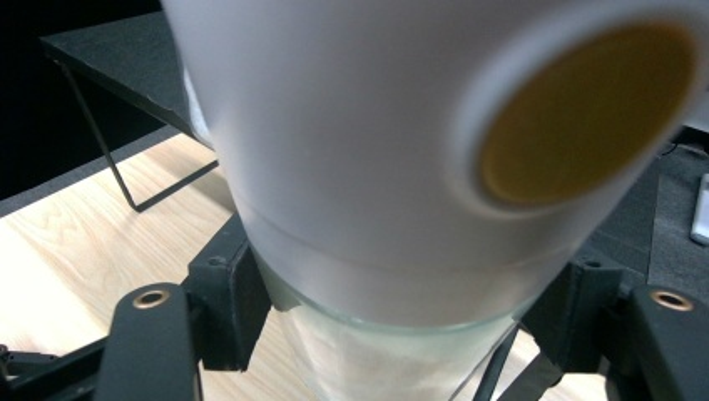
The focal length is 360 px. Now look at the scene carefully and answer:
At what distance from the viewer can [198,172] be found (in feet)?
1.798

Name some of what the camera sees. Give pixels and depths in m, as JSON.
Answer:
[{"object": "jar", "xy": [351, 151], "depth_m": 0.041}]

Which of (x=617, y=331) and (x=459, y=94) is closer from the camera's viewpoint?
(x=459, y=94)

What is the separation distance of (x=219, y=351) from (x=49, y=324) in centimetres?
42.0

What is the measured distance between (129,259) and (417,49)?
485 millimetres

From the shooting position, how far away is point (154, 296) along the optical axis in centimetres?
6.6

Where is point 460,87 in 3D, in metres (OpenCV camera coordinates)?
(0.010, -0.011, 0.035)

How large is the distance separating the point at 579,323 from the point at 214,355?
0.245 feet

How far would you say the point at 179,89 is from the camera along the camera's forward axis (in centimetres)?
27.9

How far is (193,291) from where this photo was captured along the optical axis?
0.233 ft

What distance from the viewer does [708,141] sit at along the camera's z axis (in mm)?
1784

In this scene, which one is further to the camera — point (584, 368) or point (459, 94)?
point (584, 368)

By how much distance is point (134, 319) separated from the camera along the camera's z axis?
5.9cm

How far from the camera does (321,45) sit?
0.113ft

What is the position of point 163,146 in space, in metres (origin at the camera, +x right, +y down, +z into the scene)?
(-0.312, -0.089, 0.591)

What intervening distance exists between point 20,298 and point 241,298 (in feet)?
1.531

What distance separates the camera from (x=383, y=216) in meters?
0.047

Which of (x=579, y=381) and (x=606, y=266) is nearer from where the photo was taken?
(x=606, y=266)
